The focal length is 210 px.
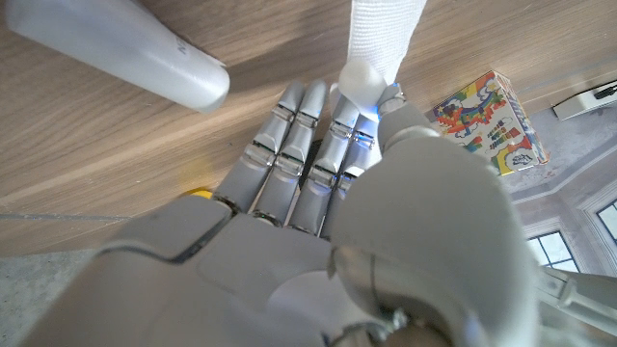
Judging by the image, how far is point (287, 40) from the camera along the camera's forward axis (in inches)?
5.71

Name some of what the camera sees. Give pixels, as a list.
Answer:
- bandage (385,23)

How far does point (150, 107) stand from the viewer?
0.537ft

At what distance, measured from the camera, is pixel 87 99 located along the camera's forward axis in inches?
5.54

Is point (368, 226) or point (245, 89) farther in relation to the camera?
point (245, 89)

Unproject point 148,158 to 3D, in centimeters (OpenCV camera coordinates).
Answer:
(-17.4, -2.2, 22.9)

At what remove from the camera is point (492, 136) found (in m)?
0.289

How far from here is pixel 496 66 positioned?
0.912 feet

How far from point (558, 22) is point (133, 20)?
379 millimetres

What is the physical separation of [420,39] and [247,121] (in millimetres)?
175

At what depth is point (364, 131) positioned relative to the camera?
12.5cm

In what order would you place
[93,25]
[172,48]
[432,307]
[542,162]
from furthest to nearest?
[542,162], [172,48], [93,25], [432,307]

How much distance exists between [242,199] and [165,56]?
0.078 meters

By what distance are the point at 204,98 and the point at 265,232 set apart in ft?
0.339

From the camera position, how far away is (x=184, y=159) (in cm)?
25.4

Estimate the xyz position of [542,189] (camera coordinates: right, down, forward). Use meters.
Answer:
(0.659, 0.023, 0.610)

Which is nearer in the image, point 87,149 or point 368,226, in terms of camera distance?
point 368,226

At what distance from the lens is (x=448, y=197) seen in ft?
0.169
